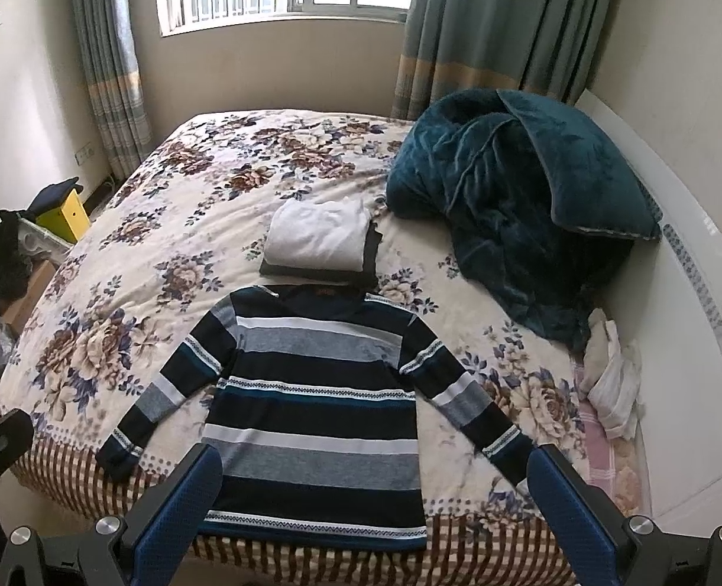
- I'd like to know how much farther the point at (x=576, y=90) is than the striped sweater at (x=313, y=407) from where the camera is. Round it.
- The point at (x=576, y=90) is farther by 0.57 metres.
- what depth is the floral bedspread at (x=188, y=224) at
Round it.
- It's roughly 0.98 metres from the lens.
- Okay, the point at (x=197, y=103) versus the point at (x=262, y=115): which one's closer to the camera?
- That would be the point at (x=262, y=115).
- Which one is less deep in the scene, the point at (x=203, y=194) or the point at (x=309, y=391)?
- The closer one is the point at (x=309, y=391).
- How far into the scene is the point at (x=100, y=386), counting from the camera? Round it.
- It's 0.64 metres away.
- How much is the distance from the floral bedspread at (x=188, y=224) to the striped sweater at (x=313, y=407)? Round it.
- I'd say 0.68 metres.
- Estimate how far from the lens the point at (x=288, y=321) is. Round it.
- Estimated at 0.78 metres.
